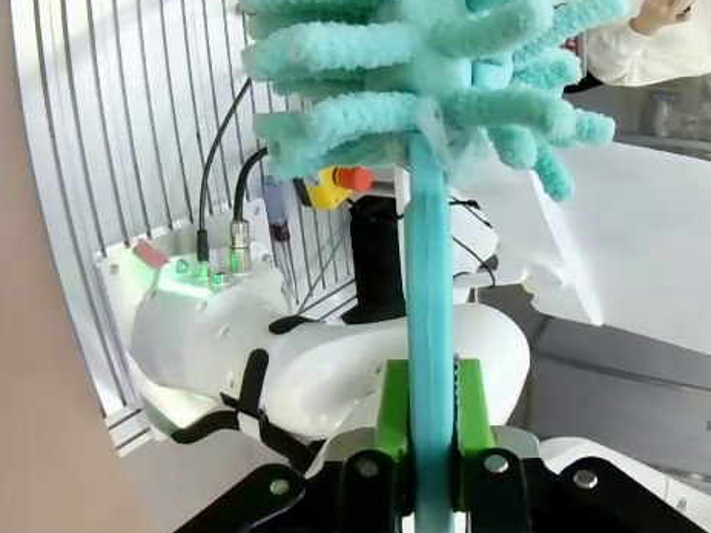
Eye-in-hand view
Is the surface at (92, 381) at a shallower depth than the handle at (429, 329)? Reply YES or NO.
NO

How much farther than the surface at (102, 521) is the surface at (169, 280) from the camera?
About 16.0cm

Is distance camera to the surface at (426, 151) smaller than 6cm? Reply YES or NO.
NO

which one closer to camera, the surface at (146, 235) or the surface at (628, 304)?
The surface at (146, 235)

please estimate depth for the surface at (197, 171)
About 62.3cm

